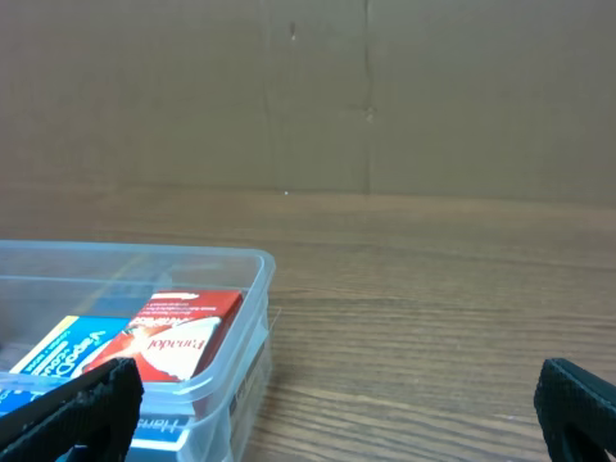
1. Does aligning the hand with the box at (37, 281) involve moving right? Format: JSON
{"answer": false}
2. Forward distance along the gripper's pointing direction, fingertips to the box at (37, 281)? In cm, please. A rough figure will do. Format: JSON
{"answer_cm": 22}
